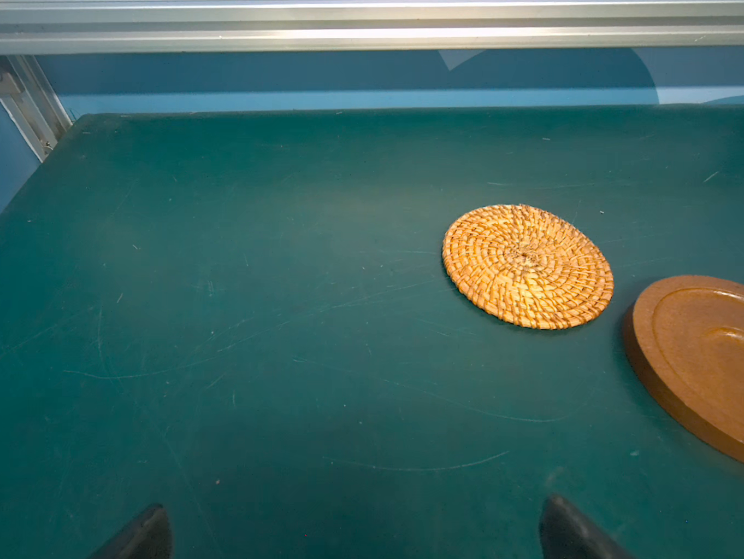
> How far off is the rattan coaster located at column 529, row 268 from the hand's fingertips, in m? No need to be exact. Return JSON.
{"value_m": 0.19}
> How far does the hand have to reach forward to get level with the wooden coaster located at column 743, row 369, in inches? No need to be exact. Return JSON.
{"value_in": 4}
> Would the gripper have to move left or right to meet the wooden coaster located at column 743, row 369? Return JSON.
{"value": "right"}
